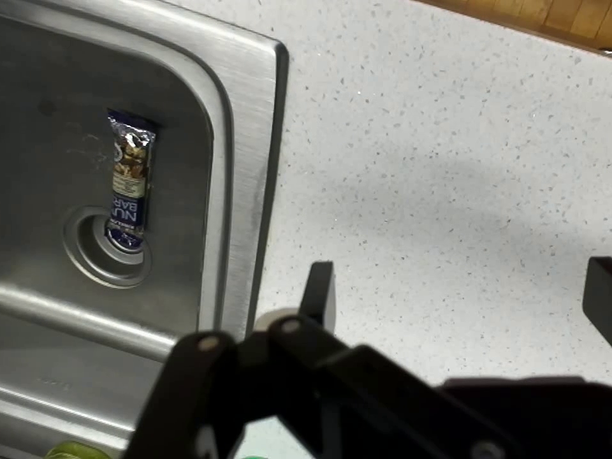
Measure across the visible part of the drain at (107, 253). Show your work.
True span ~ 11.3 cm
Edges: (68, 217), (140, 282)
Span in pixels = sqrt((140 - 68)**2 + (282 - 217)**2) = 97 px
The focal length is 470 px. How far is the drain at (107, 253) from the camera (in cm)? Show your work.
Depth = focal length * true span / span in pixels = 470 * 11.3 / 97 = 54.8 cm
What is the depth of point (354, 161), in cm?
32.0
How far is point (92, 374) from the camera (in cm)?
57.1
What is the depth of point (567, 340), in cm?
36.4
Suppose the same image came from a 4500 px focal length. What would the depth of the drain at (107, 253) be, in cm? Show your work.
Depth = focal length * true span / span in pixels = 4500 * 11.3 / 97 = 524.2 cm
